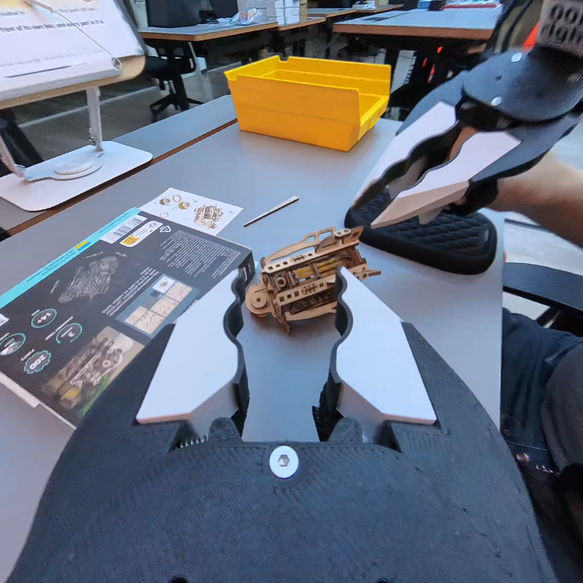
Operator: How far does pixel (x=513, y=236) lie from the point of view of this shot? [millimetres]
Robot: 1472
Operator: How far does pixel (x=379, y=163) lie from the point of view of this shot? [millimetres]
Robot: 189
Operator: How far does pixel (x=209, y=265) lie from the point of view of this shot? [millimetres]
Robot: 239
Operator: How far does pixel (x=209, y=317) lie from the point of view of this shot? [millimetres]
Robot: 95
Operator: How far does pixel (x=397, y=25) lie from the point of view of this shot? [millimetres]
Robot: 1213
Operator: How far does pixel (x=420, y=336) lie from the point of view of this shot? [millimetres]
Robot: 86
